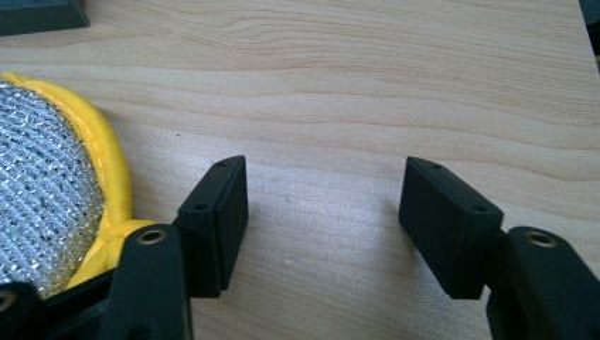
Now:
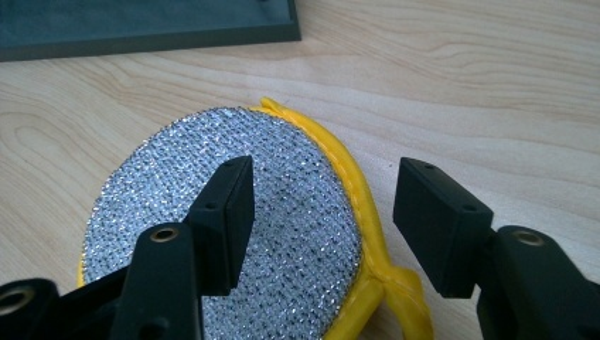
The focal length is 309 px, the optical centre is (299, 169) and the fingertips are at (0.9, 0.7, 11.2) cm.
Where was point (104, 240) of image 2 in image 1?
out of view
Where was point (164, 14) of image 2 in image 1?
out of view
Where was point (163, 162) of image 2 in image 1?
out of view
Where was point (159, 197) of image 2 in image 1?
out of view
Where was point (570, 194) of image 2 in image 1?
[354, 133]
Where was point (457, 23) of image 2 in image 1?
[251, 2]
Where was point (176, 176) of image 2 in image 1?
out of view
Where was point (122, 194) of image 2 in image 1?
out of view
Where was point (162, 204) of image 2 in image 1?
out of view
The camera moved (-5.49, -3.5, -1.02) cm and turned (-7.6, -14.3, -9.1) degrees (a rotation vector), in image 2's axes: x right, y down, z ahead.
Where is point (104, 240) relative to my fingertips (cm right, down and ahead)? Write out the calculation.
Same point in image 1: out of view, so can't triangulate
Depth ≈ 11.3 cm
Right of the camera = (x - centre x) · depth / focal length = (104 - 299) · 11.3 / 309 = -7.1 cm
Down from the camera = (y - centre y) · depth / focal length = (240 - 169) · 11.3 / 309 = 2.6 cm
From the fingertips = (right, down, depth) - fingertips = (-7.1, 2.6, 11.3) - (0.9, 0.7, 11.2) = (-8.0, 1.9, 0.1) cm
Between the fingers? no
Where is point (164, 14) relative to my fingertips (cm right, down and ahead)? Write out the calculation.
Same point in image 1: out of view, so can't triangulate
Depth ≈ 18.2 cm
Right of the camera = (x - centre x) · depth / focal length = (164 - 299) · 18.2 / 309 = -8.0 cm
Down from the camera = (y - centre y) · depth / focal length = (14 - 169) · 18.2 / 309 = -9.1 cm
From the fingertips = (right, down, depth) - fingertips = (-8.0, -9.1, 18.2) - (0.9, 0.7, 11.2) = (-8.9, -9.8, 7.0) cm
Between the fingers? no
